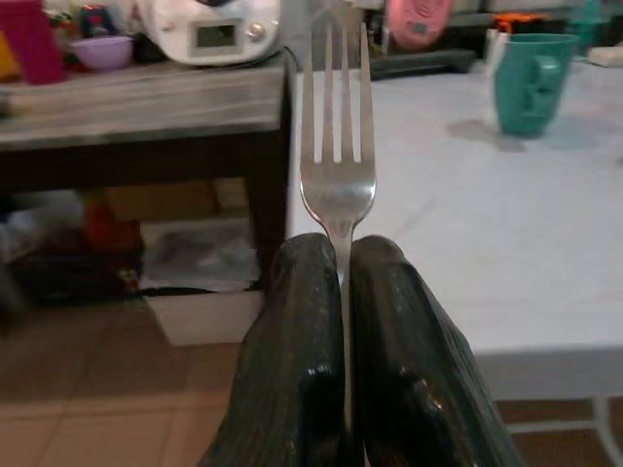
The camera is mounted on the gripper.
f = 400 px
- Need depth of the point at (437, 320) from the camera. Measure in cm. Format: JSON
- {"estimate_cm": 6.6}
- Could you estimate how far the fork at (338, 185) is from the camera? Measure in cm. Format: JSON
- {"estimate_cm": 11.9}
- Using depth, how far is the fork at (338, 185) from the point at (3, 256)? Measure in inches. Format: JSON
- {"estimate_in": 56.9}
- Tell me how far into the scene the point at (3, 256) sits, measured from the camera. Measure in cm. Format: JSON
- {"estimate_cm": 119.8}
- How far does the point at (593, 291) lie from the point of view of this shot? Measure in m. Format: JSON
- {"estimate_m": 0.230}
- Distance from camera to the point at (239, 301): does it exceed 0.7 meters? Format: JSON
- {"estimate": true}
